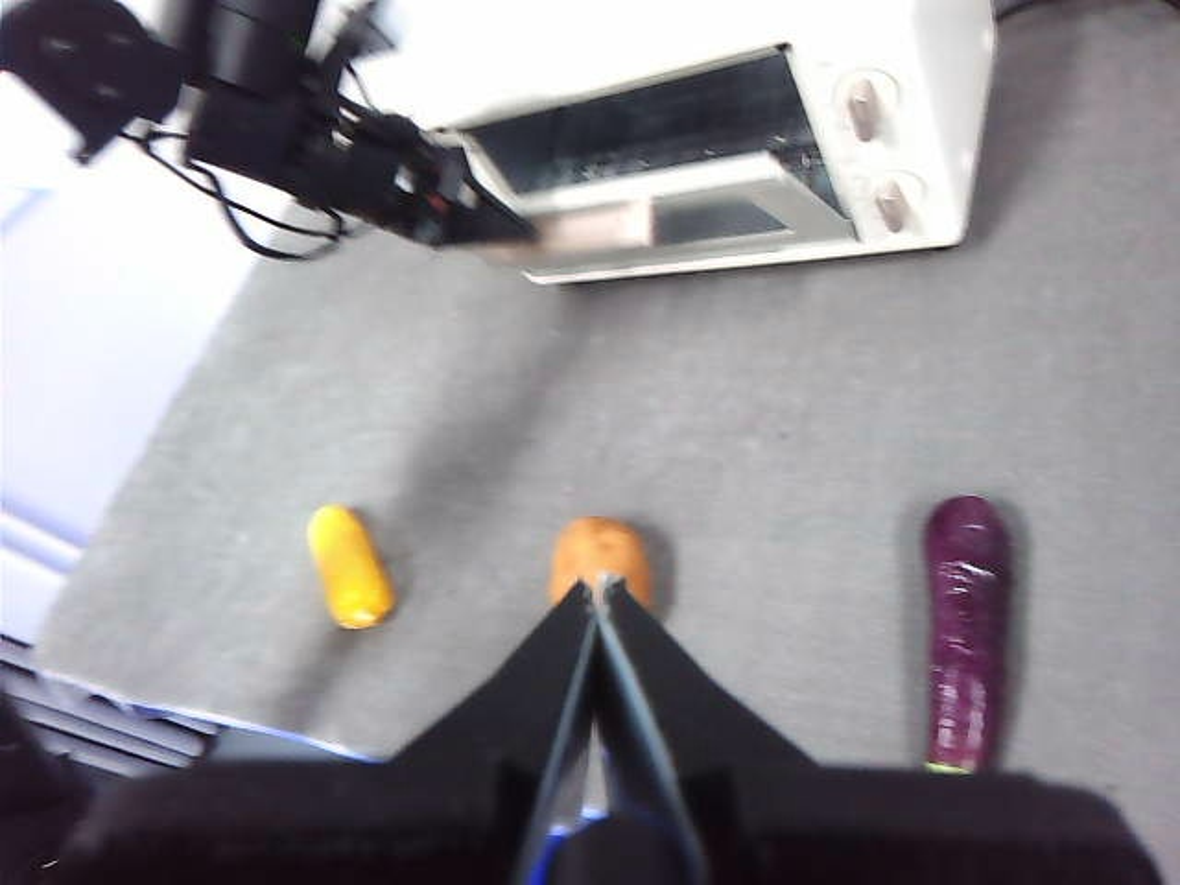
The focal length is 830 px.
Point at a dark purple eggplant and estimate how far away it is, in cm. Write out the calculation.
Pixel: (968, 552)
Endpoints: (932, 634), (1006, 633)
Size in the image = √((1006 - 932)² + (634 - 633)²) = 74 px
True size ≈ 3.6 cm
Distance = focal length · true size / size in the image = 830 · 3.6 / 74 = 40.4 cm
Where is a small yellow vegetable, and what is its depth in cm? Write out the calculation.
Pixel: (358, 589)
Endpoints: (322, 578), (374, 552)
Size in the image = √((374 - 322)² + (578 - 552)²) = 58 px
True size ≈ 4.4 cm
Distance = focal length · true size / size in the image = 830 · 4.4 / 58 = 63.0 cm
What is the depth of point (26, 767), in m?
0.525
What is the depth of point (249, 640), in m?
0.709
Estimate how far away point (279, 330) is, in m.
0.966
